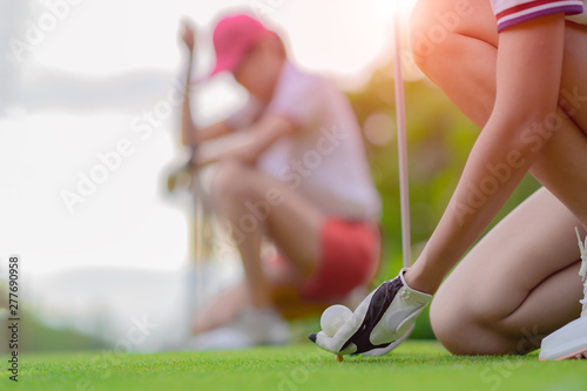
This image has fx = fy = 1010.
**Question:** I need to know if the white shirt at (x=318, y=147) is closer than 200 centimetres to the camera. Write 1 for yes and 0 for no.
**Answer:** 0

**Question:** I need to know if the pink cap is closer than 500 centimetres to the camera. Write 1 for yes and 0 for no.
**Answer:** 1

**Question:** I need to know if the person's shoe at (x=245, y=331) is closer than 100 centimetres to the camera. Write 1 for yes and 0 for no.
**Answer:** 0

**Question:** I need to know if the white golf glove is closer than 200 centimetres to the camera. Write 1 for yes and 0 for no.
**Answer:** 1

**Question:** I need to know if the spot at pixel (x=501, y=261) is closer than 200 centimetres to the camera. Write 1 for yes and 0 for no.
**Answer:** 1

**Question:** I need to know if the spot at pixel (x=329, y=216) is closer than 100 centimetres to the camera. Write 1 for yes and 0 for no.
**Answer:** 0

